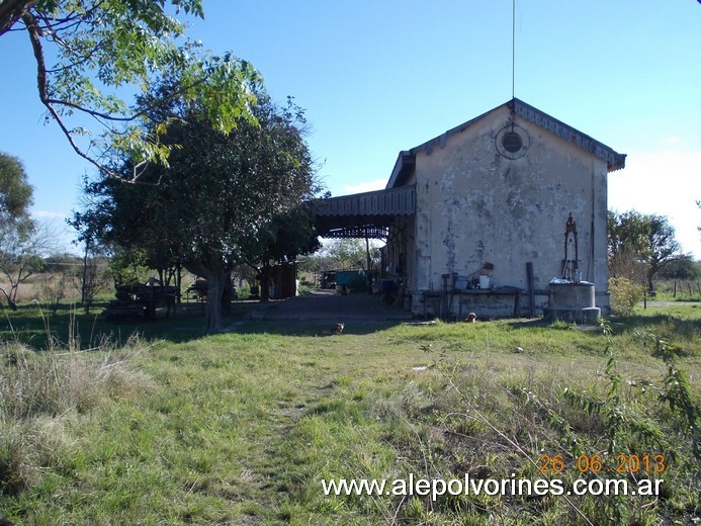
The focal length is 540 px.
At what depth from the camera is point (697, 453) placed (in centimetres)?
367

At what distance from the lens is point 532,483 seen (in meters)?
4.20

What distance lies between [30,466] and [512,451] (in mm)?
4005

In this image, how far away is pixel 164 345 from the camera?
1141cm

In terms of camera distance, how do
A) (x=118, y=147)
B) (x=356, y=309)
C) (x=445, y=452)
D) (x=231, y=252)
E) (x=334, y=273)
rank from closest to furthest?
(x=445, y=452)
(x=118, y=147)
(x=231, y=252)
(x=356, y=309)
(x=334, y=273)

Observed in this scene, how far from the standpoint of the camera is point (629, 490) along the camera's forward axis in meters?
3.85

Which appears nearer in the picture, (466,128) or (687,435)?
(687,435)

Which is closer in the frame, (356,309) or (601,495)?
(601,495)

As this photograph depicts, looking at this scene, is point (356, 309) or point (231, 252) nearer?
point (231, 252)

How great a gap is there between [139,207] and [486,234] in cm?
1053

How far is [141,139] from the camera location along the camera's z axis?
717 centimetres

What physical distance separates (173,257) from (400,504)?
36.8 feet

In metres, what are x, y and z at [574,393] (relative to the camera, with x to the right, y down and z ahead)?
(1.73, 1.02, 4.21)

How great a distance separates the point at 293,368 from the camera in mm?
9141

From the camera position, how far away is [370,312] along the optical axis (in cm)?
1931

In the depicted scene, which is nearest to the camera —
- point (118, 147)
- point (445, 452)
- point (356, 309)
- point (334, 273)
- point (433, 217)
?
point (445, 452)

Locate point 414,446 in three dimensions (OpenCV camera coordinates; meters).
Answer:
(0.59, 1.69, 5.00)

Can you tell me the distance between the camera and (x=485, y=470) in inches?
175

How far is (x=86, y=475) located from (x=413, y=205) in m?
14.2

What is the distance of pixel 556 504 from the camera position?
13.0 feet

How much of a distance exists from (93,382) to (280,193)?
856cm

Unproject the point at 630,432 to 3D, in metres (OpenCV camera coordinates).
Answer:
(2.24, 1.36, 4.35)

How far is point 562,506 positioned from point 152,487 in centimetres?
312
